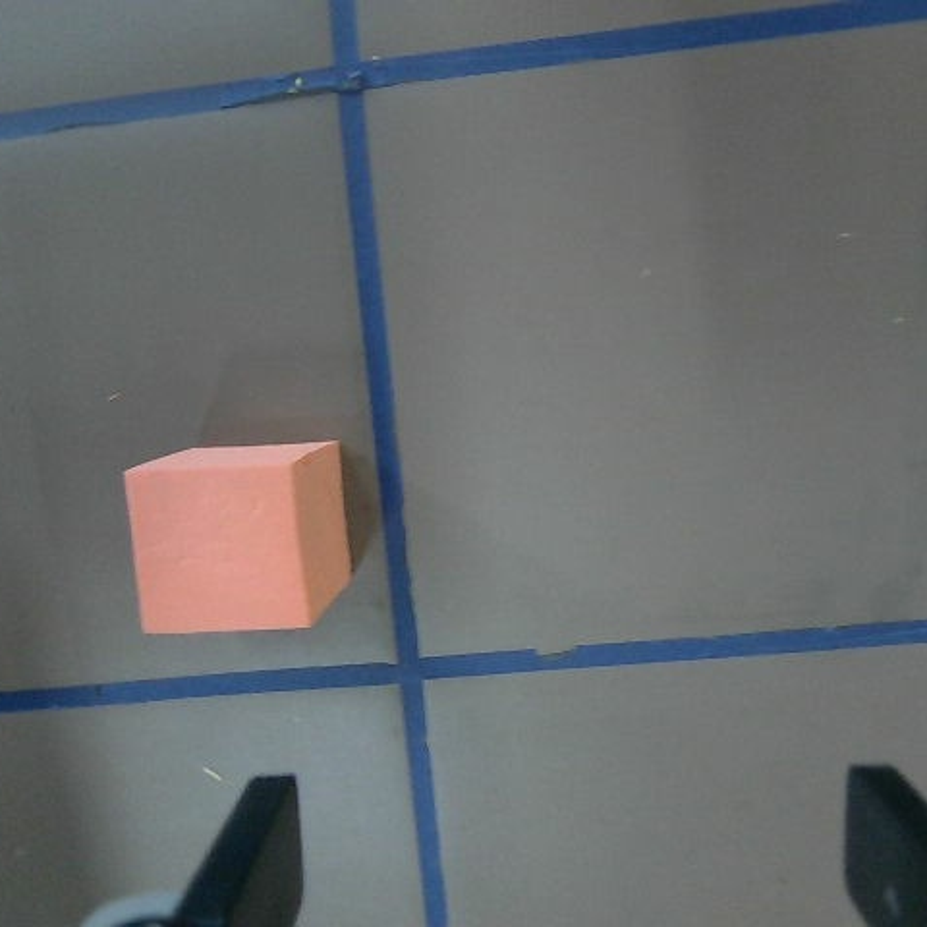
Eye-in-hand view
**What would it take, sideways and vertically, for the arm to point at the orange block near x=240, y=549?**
left by 10.3 cm; up by 1.3 cm

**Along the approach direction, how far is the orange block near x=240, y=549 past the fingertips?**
15.2 cm

